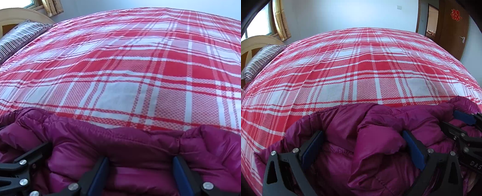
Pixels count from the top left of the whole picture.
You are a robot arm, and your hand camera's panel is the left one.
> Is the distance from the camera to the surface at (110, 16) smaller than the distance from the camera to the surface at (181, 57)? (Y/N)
N
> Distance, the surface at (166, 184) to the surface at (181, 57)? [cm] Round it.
About 18 centimeters.
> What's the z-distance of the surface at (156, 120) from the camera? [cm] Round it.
I'd estimate 12 centimeters.
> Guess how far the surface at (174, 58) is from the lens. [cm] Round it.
Maybe 20 centimeters.
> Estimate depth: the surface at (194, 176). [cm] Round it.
The depth is 7 centimeters.
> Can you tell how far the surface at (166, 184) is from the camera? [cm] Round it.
Approximately 8 centimeters.
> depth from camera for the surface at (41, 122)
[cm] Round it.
14 centimeters or so.
